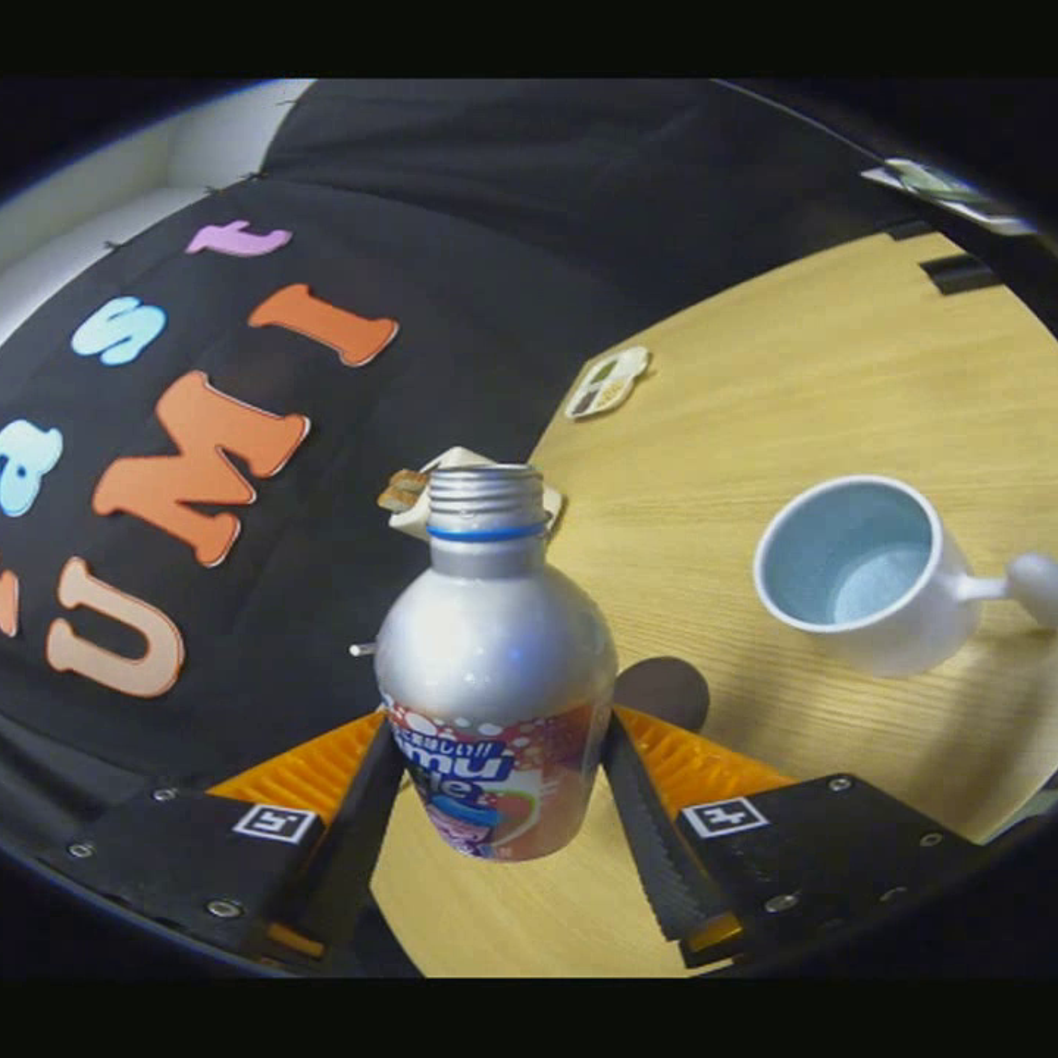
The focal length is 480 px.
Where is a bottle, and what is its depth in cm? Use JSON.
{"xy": [495, 651], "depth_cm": 10.0}
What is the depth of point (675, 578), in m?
0.292
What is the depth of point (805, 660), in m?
0.183
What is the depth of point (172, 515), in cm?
60.2
